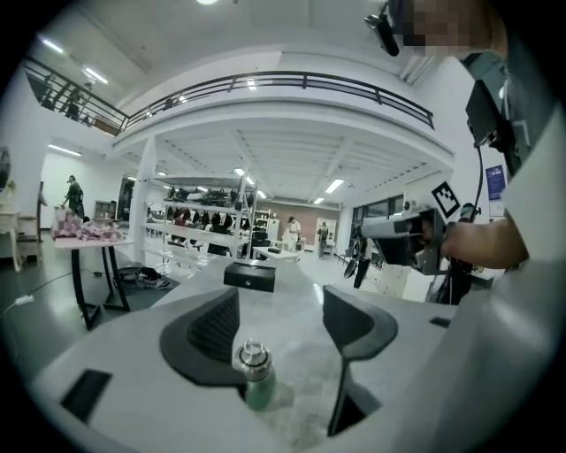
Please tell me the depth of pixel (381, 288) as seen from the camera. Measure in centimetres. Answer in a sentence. In camera coordinates, pixel (381, 288) has a depth of 247.4 centimetres.
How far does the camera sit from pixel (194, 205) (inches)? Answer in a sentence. The camera is separated from pixel (194, 205) by 63.8 inches.
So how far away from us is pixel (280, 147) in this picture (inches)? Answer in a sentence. Looking through the camera, pixel (280, 147) is about 102.8 inches away.
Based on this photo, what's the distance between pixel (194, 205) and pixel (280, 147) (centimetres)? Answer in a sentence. The distance separating pixel (194, 205) and pixel (280, 147) is roughly 206.7 centimetres.
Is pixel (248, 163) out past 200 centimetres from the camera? Yep.
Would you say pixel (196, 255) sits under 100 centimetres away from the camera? Nope.
